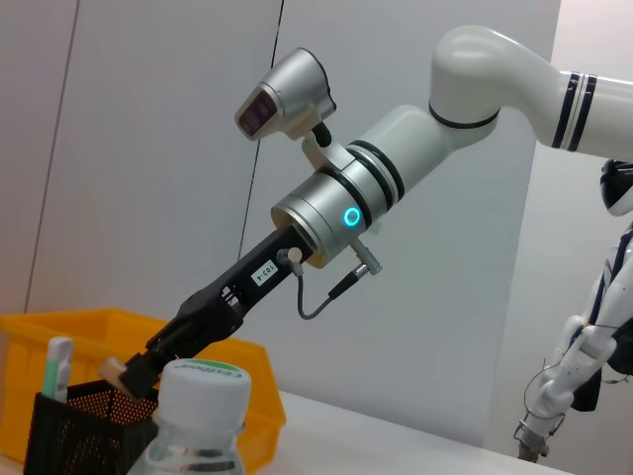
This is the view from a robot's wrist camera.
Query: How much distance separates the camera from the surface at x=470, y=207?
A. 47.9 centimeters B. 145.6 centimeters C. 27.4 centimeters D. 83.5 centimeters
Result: D
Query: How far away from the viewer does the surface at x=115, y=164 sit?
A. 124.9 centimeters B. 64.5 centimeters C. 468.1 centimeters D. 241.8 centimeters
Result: B
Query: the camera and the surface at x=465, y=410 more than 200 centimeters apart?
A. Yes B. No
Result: B
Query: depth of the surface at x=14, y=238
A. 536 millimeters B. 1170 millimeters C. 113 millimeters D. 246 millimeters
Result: A
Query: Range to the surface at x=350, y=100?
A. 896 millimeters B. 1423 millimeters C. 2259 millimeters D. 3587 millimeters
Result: A
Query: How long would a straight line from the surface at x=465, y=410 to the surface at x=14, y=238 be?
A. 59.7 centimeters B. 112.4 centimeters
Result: A
